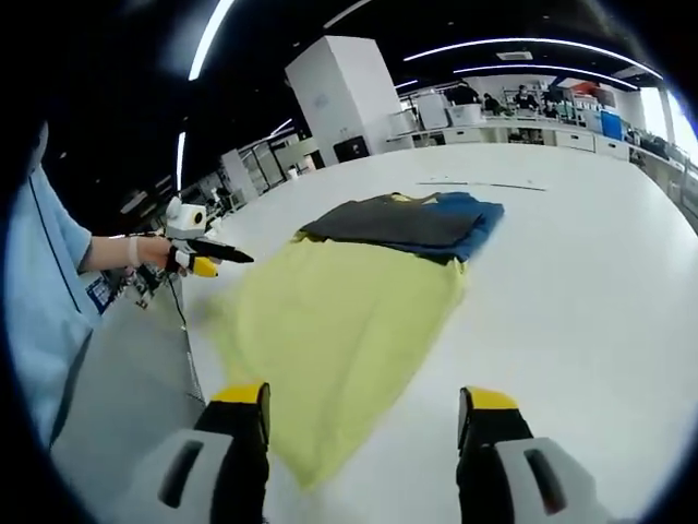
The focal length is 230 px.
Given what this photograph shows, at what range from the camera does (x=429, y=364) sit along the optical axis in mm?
153

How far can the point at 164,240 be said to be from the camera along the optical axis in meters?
0.308

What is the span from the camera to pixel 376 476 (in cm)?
9.9

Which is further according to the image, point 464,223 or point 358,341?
point 464,223

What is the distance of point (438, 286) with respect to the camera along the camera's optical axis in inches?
8.21

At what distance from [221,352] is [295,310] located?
11.4 cm

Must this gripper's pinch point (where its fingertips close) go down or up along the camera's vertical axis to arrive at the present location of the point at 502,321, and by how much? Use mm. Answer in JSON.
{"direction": "up", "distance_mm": 22}

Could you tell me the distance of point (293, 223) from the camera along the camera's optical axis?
561mm

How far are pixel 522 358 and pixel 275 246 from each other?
47.6 cm

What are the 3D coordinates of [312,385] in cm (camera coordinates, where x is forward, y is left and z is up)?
(16.8, 3.9, -8.5)

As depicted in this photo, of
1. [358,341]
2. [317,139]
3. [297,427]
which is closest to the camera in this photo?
[297,427]

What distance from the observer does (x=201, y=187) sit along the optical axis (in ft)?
14.726

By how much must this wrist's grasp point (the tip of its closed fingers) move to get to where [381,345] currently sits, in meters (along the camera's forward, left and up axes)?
(0.051, -0.005, 0.003)

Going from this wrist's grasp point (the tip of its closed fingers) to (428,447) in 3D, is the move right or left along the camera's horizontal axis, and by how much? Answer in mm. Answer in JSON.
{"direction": "right", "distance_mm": 29}

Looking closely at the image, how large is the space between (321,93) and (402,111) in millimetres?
1143

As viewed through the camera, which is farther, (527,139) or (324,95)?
(527,139)

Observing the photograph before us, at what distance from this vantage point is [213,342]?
0.867ft

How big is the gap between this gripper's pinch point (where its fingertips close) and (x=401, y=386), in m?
0.029

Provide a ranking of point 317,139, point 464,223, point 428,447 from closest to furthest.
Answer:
1. point 428,447
2. point 464,223
3. point 317,139

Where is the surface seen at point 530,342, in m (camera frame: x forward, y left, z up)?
(0.131, -0.125, -0.046)

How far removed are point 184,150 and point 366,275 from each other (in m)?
5.472

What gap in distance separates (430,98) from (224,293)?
8.090 ft

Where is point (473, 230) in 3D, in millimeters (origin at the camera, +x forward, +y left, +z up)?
(249, -136, 59)

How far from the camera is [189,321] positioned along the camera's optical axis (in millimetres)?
345

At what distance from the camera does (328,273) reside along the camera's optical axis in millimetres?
296

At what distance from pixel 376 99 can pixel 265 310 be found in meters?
3.119
